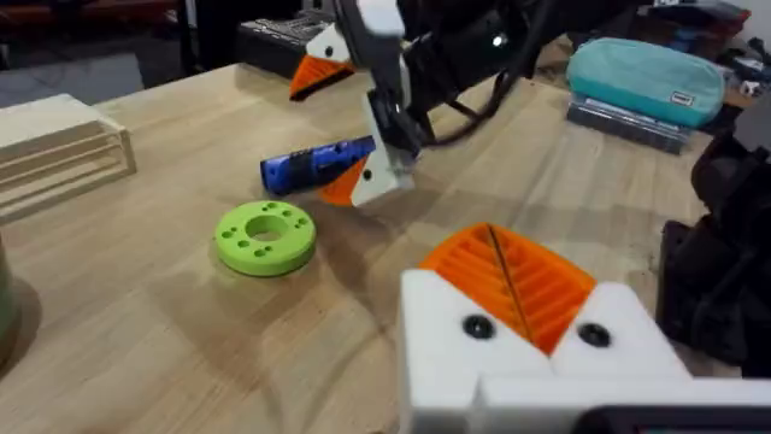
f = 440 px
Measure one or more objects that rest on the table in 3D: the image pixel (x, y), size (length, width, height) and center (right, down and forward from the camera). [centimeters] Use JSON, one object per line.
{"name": "green round disc", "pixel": [258, 238], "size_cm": [8.4, 8.0, 2.1], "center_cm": [-10.8, 2.3, 39.9]}

